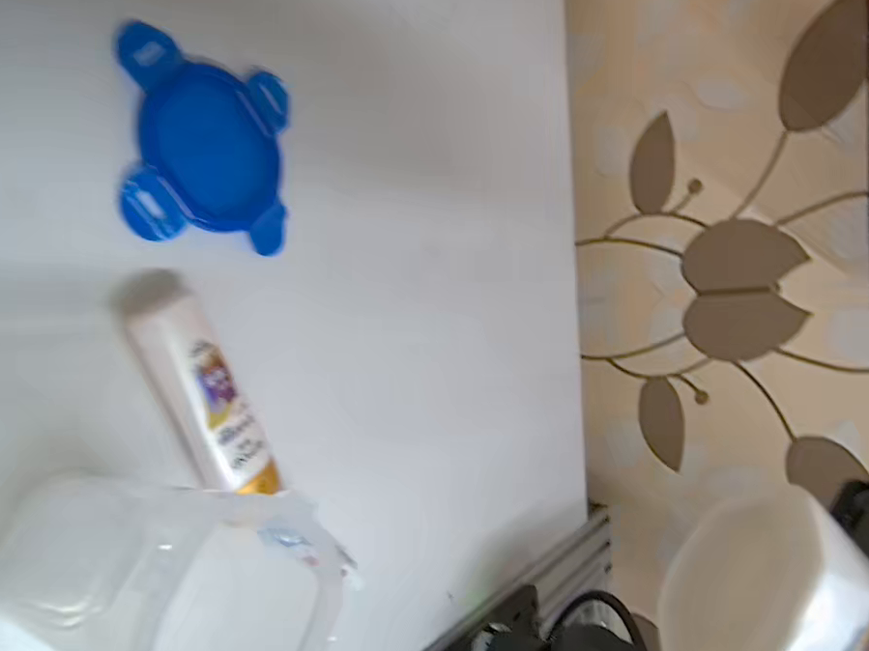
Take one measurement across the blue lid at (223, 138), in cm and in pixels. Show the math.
Physical size ≈ 7.7 cm
Opposite edges: (138, 136), (277, 140)
Size in pixels = √((277 - 138)² + (140 - 136)²) = 139 px
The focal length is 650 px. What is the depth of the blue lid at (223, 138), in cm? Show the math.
Depth = focal length × physical size / size in pixels = 650 × 7.7 / 139 = 36.0 cm
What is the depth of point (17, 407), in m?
0.285
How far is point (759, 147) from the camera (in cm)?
69.7
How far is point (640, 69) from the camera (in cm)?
75.9
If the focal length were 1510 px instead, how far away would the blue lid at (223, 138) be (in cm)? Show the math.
Depth = focal length × physical size / size in pixels = 1510 × 7.7 / 139 = 83.6 cm
